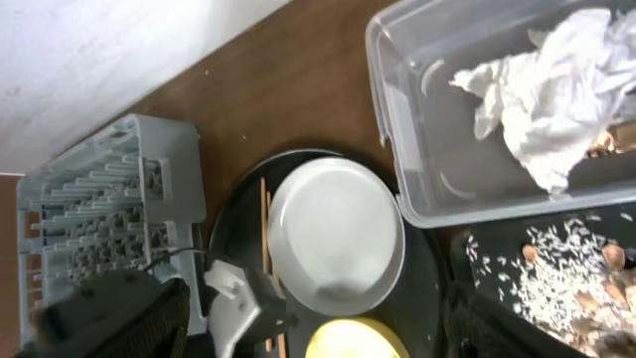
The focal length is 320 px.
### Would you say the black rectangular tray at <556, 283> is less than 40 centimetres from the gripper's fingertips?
Yes.

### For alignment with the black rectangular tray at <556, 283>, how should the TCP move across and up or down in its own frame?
Right by 21.3 centimetres; down by 13.2 centimetres.

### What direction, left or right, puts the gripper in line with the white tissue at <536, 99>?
Right.

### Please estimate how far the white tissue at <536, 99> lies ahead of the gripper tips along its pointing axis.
Roughly 20.1 centimetres.

